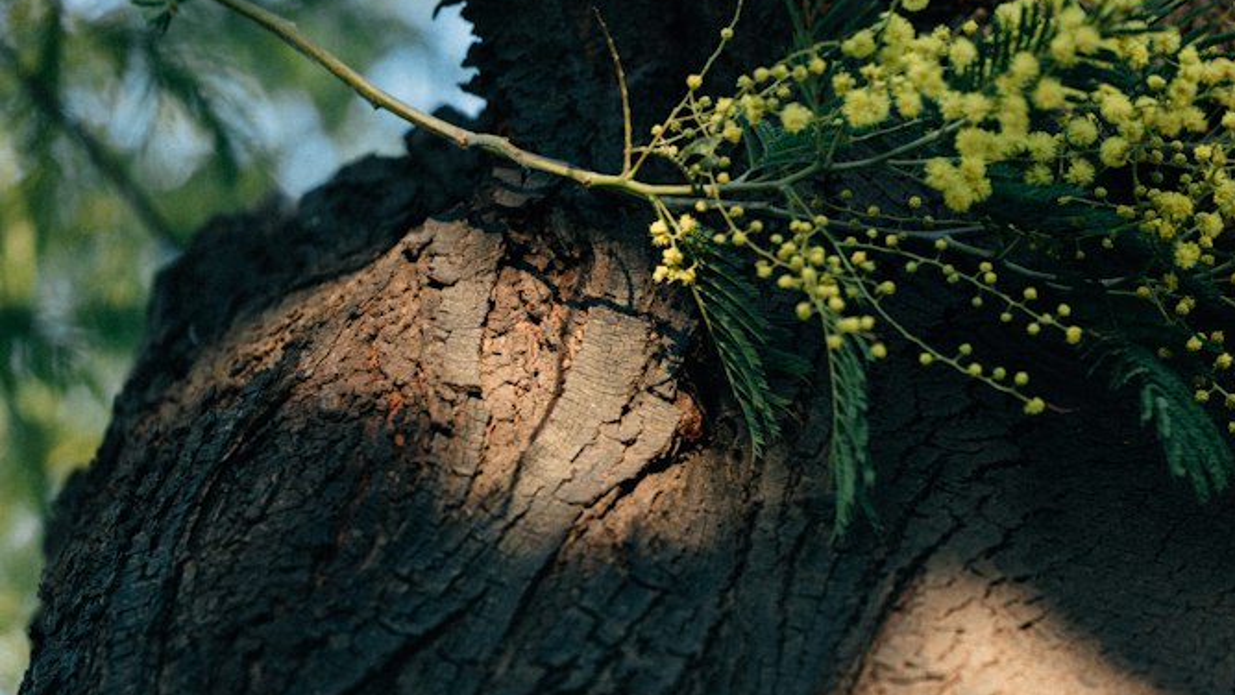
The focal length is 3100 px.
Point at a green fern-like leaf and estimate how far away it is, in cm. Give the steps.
Position in the image: (747, 348)
Edge pixels: (714, 250), (777, 437)
Span in pixels = √((777 − 714)² + (437 − 250)²) = 197 px
Real span ≈ 5.7 cm
Depth = focal length × real span ÷ span in pixels = 3100 × 5.7 ÷ 197 = 89.7 cm
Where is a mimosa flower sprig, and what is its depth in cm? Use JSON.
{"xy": [1067, 204], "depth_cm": 90.1}
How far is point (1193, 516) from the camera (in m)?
0.914
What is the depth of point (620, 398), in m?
0.910
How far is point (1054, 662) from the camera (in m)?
0.852
